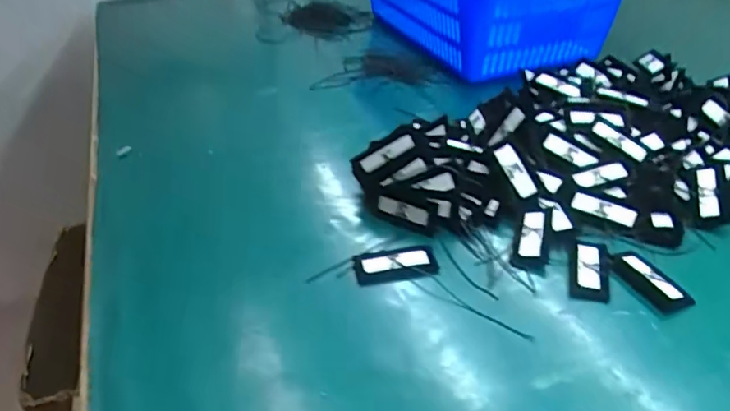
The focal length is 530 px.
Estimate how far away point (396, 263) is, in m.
0.469
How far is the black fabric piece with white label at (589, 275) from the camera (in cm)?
46.6
